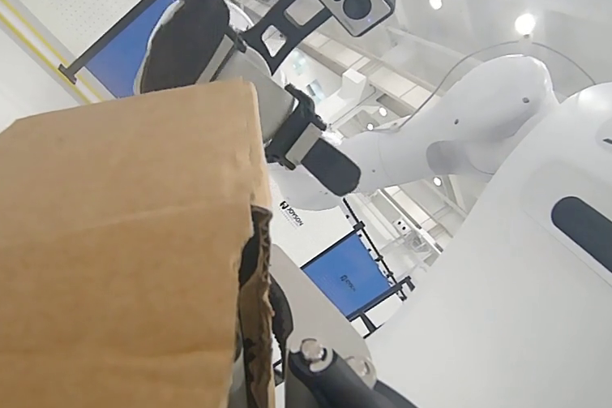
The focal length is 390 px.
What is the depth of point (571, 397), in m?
0.240
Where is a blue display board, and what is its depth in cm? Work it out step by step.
Pixel: (344, 272)
Opposite edges: (328, 249), (367, 305)
Span in pixels = sqrt((367 - 328)**2 + (305 - 249)**2) = 68 px
Real span ~ 72.0 cm
Depth = focal length * real span / span in pixels = 390 * 72.0 / 68 = 412.9 cm
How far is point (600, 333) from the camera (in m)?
0.230
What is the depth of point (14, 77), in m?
2.063
